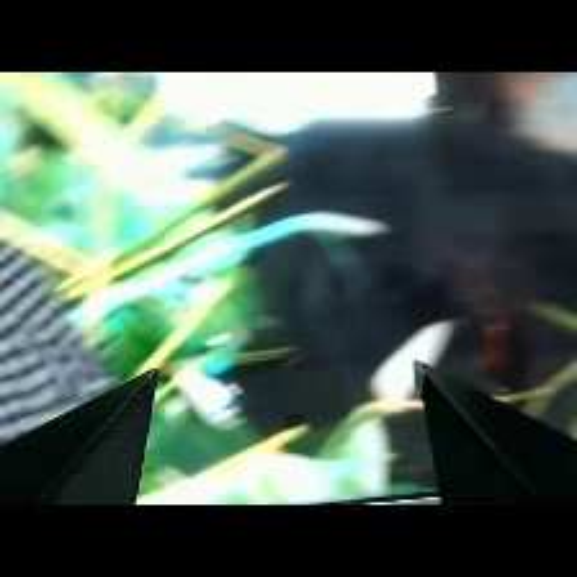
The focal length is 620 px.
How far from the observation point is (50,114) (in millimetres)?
394

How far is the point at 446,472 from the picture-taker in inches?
4.28

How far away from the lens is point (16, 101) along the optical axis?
389mm

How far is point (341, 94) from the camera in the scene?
44.1 centimetres

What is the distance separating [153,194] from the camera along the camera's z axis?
1.342 feet

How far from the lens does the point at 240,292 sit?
1.368ft

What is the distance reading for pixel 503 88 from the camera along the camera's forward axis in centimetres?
46.3

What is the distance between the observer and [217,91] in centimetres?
42.3
